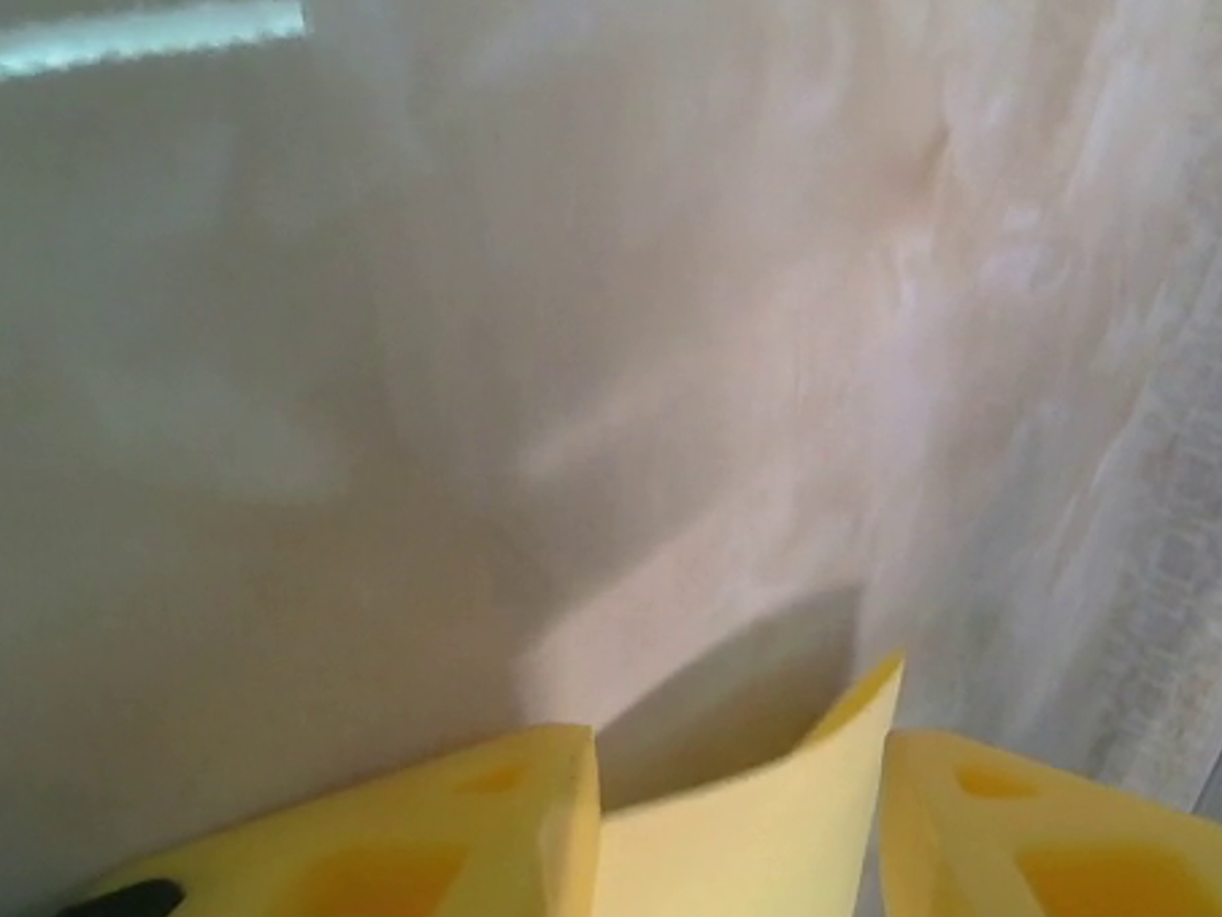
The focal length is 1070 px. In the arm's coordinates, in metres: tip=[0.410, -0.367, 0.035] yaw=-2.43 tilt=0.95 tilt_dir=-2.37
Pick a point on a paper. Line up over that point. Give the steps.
Paper: at (723, 866)
Where the gripper would land: (606, 706)
Offset right in the picture ≈ 0.014 m
Offset up in the picture ≈ -0.031 m
Picture right, in the arm's axes = (cos(yaw), sin(yaw)) = (cos(-2.43), sin(-2.43)) = (-0.757, -0.653)
Picture up, in the arm's axes = (-sin(yaw), cos(yaw)) = (0.653, -0.757)
Move = offset right * picture right + offset up * picture up = 0.014 * (-0.757, -0.653) + (-0.031) * (0.653, -0.757) = (-0.031, 0.014) m
New position = tip + move = (0.410, -0.367) + (-0.031, 0.014) = (0.379, -0.353) m
Length of the move = sqrt((-0.031)^2 + 0.014^2) = 0.034 m
Already lined up (within 0.02 m)? 0.034 >= 0.02, so no
